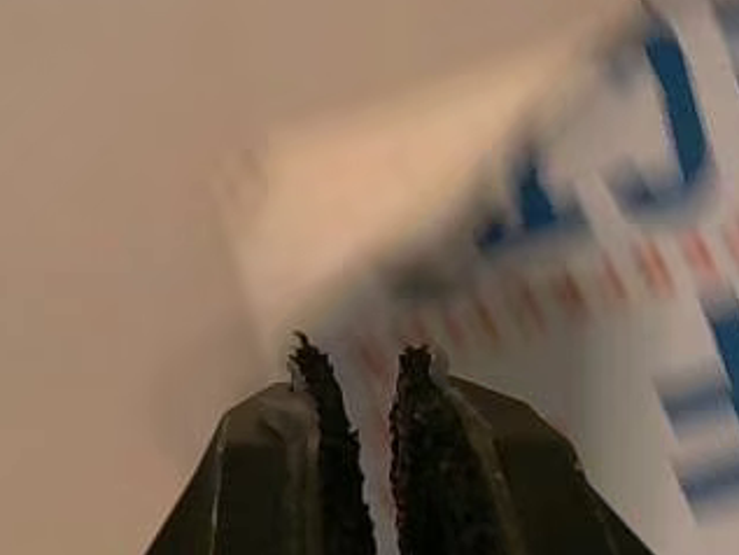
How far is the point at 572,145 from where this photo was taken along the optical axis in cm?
20.8

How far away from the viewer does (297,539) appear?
0.07 m

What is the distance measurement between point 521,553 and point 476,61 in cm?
16.1

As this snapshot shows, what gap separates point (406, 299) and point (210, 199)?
4.9cm

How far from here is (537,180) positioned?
20.7 centimetres

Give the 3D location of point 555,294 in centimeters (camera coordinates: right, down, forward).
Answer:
(3.9, 0.4, 20.4)

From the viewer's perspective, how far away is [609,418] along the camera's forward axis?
20.0 centimetres

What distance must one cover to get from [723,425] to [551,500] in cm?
13.9

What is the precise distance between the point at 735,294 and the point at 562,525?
14.7 cm

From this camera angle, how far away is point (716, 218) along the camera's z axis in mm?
205

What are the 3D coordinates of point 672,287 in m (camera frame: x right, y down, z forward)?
(0.063, 0.002, 0.204)

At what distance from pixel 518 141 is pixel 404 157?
25mm

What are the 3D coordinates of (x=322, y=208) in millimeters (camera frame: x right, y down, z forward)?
(-10, -15, 206)

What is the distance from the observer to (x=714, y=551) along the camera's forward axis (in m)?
0.19

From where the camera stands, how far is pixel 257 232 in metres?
0.20

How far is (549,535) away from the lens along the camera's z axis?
0.228 feet

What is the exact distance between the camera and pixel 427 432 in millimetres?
87

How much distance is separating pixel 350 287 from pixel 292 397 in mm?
112
